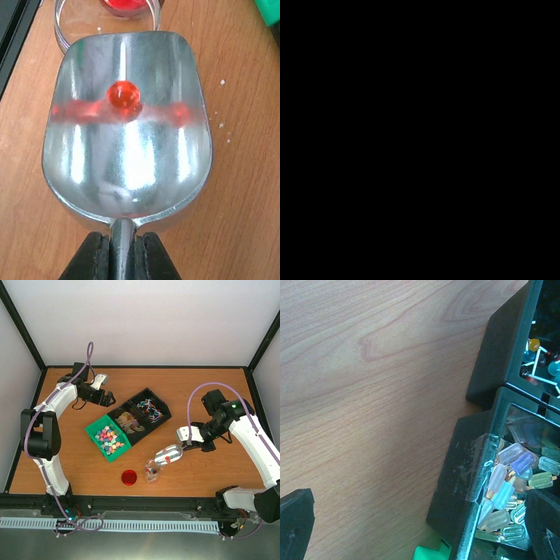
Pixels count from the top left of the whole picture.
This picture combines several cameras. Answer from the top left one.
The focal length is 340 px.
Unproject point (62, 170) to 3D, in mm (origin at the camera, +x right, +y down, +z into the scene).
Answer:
(-25, 10, 109)

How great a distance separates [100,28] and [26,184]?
0.512 feet

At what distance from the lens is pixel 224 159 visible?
0.309 m

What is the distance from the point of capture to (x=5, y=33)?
300 millimetres

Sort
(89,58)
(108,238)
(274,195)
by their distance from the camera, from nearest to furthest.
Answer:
1. (108,238)
2. (89,58)
3. (274,195)

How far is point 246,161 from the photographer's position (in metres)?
0.311

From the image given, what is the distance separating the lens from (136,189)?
108 mm

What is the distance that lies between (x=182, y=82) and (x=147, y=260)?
0.249 feet

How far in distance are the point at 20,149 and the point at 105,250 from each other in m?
0.230

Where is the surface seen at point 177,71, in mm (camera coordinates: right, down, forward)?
(14, -27, 133)

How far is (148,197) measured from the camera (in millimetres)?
106

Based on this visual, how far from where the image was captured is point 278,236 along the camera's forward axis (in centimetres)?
30.5

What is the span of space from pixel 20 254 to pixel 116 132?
20.9cm

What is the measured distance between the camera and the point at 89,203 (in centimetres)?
10.3

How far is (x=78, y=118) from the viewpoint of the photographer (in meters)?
0.120

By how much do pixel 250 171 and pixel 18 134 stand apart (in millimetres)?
211

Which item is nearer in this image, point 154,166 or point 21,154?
point 154,166

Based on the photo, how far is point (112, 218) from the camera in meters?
0.099

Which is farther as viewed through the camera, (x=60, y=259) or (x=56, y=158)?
(x=60, y=259)

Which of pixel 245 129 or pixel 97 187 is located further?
pixel 245 129

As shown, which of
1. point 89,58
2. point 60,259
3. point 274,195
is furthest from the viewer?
point 274,195

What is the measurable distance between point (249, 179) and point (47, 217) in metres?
0.183

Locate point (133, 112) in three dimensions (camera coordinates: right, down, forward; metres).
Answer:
(-0.002, -0.010, 0.122)
